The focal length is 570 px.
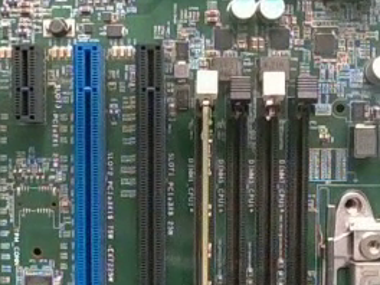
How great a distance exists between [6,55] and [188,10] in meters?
0.063

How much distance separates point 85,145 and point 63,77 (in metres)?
0.026

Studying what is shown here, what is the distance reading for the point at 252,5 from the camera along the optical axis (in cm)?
18.3

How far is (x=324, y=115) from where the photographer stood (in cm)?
19.1

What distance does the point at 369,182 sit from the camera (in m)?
0.191

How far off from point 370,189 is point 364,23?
5.5 cm

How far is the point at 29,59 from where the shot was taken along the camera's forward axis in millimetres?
184

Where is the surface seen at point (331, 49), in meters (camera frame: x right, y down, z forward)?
(0.047, -0.031, 0.190)

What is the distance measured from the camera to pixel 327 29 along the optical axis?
19.1cm

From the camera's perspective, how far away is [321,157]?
0.191 meters

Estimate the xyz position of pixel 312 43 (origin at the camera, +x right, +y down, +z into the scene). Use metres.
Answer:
(0.041, -0.033, 0.191)

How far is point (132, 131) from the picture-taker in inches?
7.54

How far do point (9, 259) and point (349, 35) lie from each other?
0.453 feet

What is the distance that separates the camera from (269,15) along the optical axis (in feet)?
0.601

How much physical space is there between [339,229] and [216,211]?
41mm

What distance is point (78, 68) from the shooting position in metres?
0.183

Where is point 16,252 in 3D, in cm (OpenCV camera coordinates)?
(-6.0, 3.8, 19.3)
